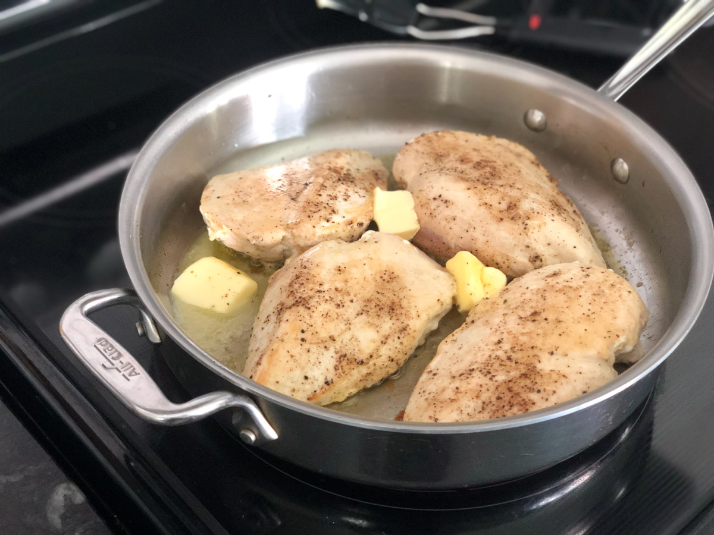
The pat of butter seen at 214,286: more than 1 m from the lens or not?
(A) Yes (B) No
(B)
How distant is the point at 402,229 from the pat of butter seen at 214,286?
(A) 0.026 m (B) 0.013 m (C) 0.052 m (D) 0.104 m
(D)
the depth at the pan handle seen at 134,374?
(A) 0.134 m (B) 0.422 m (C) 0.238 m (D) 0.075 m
(B)
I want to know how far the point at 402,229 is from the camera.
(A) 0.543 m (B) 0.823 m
(A)
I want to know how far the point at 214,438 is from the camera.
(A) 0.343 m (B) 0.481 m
(B)
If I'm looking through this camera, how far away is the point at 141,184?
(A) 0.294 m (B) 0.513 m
(B)
